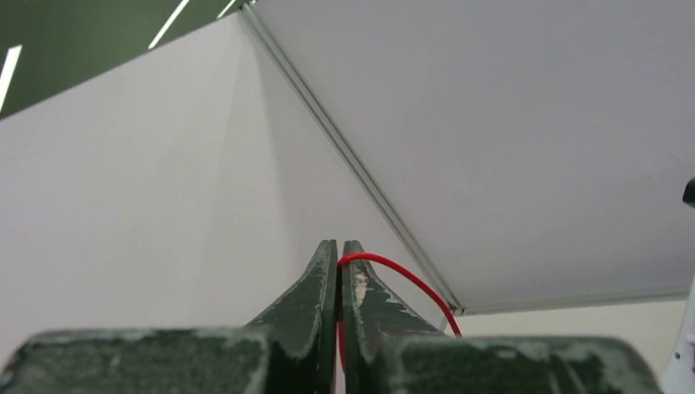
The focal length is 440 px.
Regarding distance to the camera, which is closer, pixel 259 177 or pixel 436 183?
pixel 259 177

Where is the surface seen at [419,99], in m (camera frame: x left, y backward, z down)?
(-0.154, -0.930, -0.207)

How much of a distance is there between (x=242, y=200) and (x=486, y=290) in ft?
2.243

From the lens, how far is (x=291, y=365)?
4.2 centimetres

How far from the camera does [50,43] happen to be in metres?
2.692

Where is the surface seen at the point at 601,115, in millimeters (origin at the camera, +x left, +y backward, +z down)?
(-451, -772, -144)

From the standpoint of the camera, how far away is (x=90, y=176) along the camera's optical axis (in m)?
0.699

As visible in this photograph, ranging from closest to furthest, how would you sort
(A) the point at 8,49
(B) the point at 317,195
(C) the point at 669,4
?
1. (C) the point at 669,4
2. (B) the point at 317,195
3. (A) the point at 8,49

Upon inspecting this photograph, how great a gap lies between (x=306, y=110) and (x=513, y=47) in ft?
1.611

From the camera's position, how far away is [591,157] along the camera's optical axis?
32.38 inches

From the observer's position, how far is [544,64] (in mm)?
768

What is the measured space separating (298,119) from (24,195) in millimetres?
570

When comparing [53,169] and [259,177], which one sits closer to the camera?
[53,169]

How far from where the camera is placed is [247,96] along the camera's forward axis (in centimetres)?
95.4

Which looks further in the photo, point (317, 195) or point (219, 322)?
point (317, 195)

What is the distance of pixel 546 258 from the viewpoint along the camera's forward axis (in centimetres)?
100.4

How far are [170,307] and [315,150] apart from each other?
0.487m

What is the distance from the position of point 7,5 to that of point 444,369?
298.5 cm

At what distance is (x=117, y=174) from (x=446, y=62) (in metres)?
0.636

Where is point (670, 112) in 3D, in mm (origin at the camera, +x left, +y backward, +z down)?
(-534, -717, -139)

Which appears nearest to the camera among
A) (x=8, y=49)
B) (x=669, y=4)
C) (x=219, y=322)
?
(x=669, y=4)

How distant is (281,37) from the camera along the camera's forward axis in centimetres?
101.0

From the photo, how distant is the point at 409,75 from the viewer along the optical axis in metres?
0.909
